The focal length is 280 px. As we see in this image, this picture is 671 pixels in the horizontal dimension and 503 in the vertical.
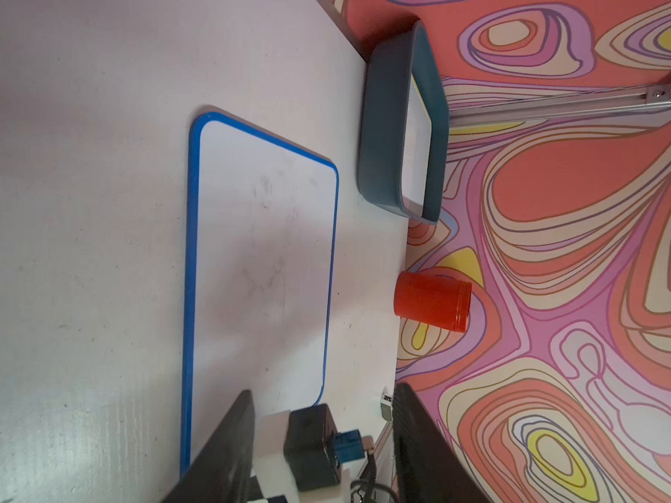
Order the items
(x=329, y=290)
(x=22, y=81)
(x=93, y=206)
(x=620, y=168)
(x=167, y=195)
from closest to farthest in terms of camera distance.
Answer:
(x=22, y=81), (x=93, y=206), (x=167, y=195), (x=329, y=290), (x=620, y=168)

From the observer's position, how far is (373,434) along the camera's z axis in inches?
25.39

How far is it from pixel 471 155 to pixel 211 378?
2.359ft

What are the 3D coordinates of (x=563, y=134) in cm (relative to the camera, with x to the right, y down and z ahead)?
(47.6, -23.1, 62.7)

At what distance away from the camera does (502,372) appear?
702 mm

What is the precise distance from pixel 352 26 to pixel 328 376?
47.4cm

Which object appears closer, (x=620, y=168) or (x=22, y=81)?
(x=22, y=81)

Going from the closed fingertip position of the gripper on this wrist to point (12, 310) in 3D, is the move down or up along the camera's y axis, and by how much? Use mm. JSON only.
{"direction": "up", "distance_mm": 23}

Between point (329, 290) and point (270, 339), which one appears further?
point (329, 290)

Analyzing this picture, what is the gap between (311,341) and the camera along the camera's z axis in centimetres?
36.1

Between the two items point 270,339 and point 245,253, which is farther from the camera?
point 270,339

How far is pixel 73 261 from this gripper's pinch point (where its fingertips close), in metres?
0.143

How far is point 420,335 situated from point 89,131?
78.9 centimetres

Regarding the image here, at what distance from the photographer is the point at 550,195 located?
64.1 cm

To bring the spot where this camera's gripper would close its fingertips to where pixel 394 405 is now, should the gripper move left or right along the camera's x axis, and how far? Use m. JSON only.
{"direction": "right", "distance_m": 0.028}

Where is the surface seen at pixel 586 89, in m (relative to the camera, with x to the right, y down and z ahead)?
(0.483, -0.295, 0.577)

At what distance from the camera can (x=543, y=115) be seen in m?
0.629

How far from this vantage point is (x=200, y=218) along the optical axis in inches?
7.89

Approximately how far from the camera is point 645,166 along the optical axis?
575mm

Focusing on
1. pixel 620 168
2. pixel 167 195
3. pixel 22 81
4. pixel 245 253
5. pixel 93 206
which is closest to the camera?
pixel 22 81

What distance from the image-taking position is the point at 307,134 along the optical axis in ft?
1.003

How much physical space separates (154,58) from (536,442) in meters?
0.923

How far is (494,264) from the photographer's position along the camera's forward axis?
2.284ft

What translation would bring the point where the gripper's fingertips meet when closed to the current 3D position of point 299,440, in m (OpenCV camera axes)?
(-0.015, 0.057, 0.073)

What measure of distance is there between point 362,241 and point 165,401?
34.8cm

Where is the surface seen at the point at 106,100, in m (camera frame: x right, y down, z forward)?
(-0.124, -0.077, 0.142)

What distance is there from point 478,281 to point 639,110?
0.416 meters
